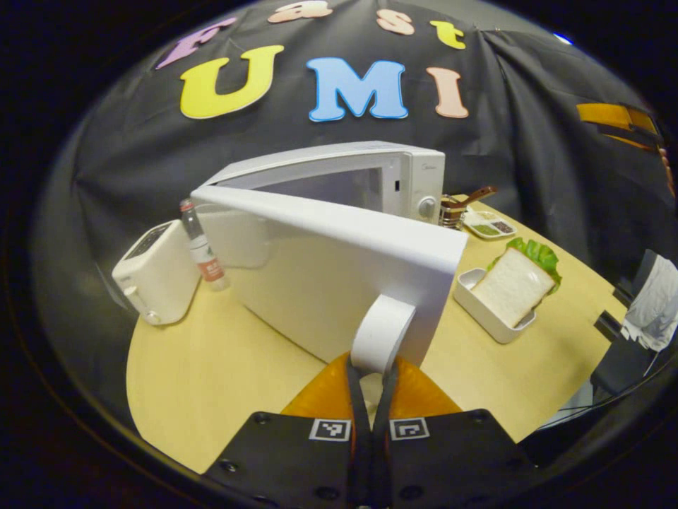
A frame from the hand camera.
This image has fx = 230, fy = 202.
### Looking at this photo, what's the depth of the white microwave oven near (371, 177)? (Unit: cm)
around 42.2 cm

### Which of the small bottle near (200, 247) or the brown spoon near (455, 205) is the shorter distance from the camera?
the small bottle

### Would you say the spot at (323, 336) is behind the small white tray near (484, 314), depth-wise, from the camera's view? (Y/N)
N

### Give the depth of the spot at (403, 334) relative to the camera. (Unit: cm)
around 11.1 cm

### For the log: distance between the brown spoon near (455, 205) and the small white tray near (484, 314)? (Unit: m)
around 0.325 m

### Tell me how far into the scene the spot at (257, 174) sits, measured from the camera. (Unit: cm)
around 31.8 cm

